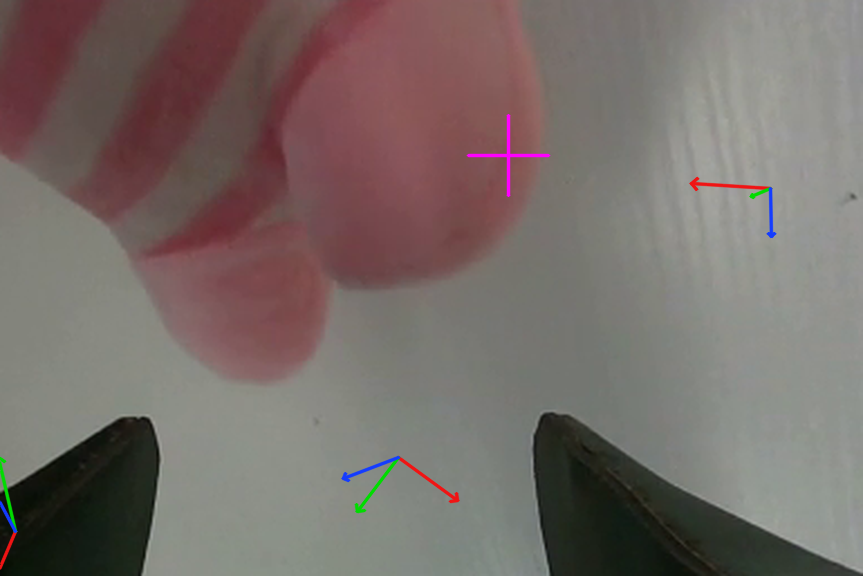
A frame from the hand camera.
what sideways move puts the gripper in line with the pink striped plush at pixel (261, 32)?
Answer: Left 1.1 centimeters
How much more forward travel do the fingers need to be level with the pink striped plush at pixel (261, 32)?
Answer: 2.3 centimeters
